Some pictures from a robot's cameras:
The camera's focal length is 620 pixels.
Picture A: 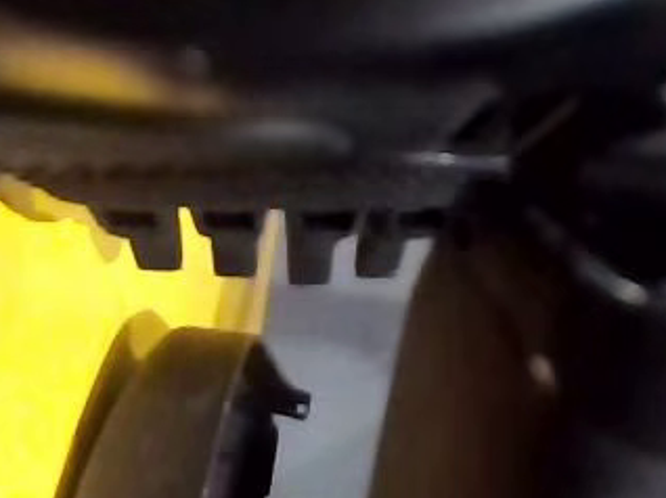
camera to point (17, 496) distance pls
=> Approximately 15.5 centimeters.
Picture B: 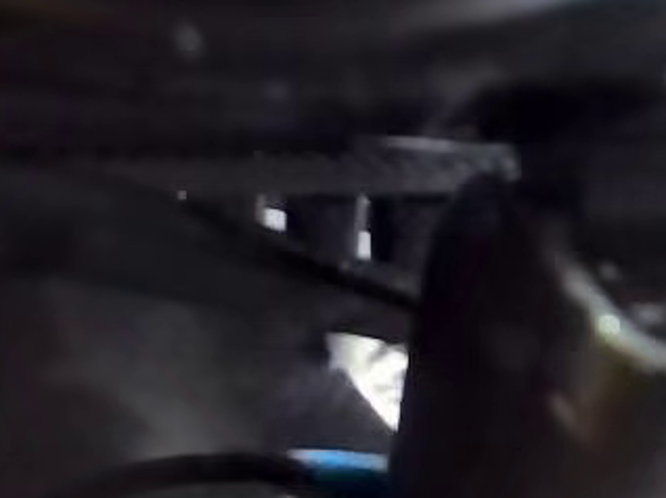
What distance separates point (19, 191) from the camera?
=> The camera is 6.8 centimeters from point (19, 191).
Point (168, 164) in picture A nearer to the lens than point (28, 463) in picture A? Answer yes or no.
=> Yes.
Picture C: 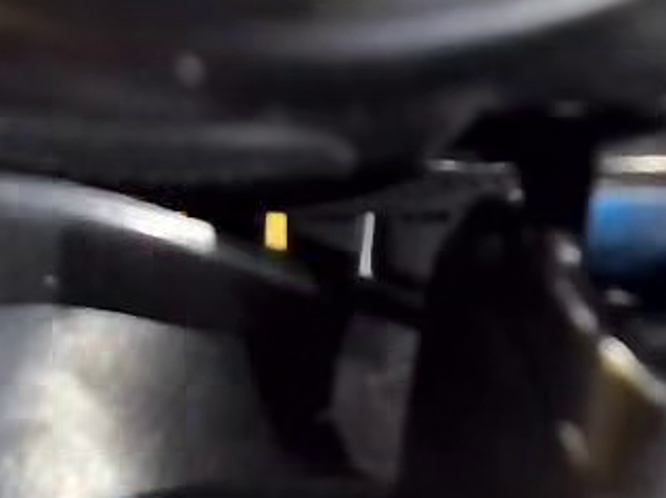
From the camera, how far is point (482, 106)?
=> 5.5 centimeters.
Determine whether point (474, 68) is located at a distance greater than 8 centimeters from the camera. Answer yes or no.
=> No.
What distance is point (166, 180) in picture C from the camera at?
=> Point (166, 180) in picture C sits about 7.1 centimeters away.
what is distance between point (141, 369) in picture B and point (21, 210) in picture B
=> That's roughly 2.4 centimeters.
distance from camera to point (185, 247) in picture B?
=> I'd estimate 7.3 centimeters.
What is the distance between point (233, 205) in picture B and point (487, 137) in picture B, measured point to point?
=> That's roughly 2.9 centimeters.
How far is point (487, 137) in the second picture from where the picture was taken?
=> The camera is 5.9 centimeters from point (487, 137) in the second picture.
